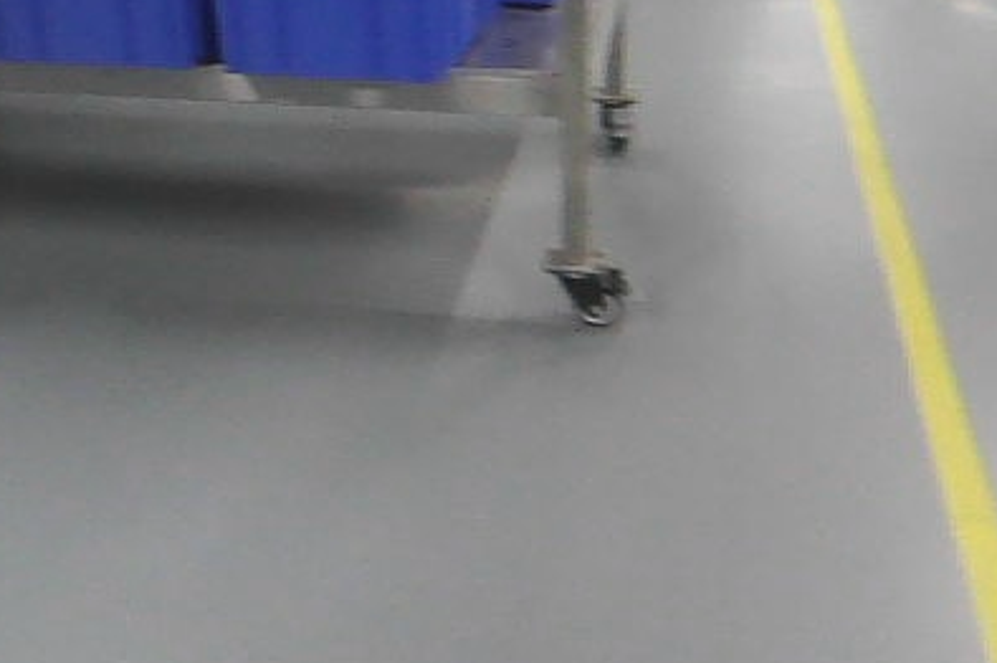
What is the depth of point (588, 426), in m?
1.66
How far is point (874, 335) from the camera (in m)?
1.88
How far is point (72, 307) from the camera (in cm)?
199.9
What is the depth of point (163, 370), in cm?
179.6
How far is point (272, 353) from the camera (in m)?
1.86
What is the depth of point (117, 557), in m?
1.44
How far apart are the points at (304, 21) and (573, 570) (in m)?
0.82
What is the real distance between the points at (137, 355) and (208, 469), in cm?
32.8
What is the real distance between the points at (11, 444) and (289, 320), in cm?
45.6
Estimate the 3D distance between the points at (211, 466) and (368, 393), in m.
0.27
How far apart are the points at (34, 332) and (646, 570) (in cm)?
106.2
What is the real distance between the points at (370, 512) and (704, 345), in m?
0.59
